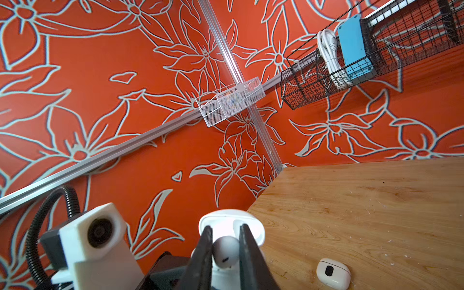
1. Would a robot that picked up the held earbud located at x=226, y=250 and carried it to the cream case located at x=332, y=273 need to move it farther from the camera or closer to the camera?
farther
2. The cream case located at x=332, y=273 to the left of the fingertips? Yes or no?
no
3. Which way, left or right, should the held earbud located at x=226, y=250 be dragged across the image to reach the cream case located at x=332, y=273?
right
